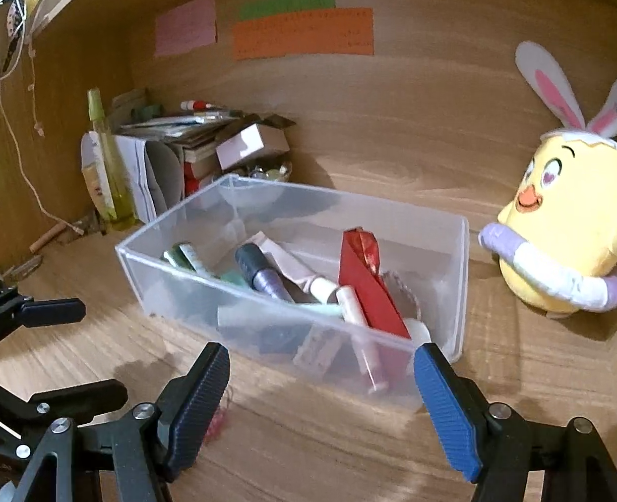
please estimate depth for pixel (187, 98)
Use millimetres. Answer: 462 mm
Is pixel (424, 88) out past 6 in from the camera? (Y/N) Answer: Y
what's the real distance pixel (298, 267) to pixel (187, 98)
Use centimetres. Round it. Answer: 38 cm
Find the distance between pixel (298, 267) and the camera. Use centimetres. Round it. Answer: 30 cm
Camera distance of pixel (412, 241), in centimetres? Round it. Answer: 29 cm
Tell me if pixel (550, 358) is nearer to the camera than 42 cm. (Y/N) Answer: Y
